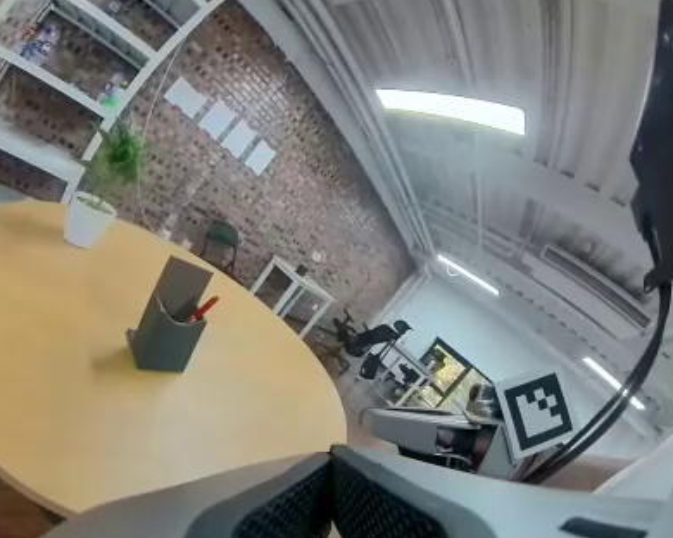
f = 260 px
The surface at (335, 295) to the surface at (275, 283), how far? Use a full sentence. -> A straight line from the surface at (335, 295) to the surface at (275, 283) would be 1.31 metres long.
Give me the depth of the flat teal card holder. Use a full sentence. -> I can't see the flat teal card holder here.
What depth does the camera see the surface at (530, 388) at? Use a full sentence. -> The surface at (530, 388) has a depth from the camera of 0.17 metres.
